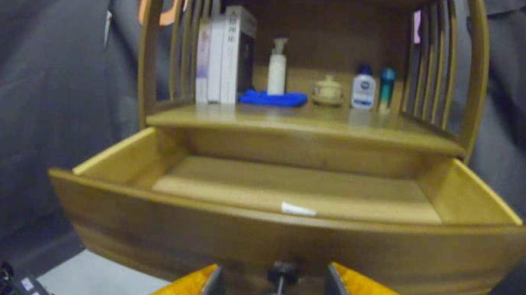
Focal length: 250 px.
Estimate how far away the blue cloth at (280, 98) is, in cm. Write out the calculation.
True span: about 14.7 cm
Opposite edges: (241, 96), (306, 100)
Span in pixels = sqrt((306 - 241)^2 + (100 - 96)^2) = 65 px
Distance = focal length * true span / span in pixels = 250 * 14.7 / 65 = 56.5 cm
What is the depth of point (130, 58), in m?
0.82
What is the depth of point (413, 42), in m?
0.49
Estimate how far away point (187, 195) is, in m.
0.37
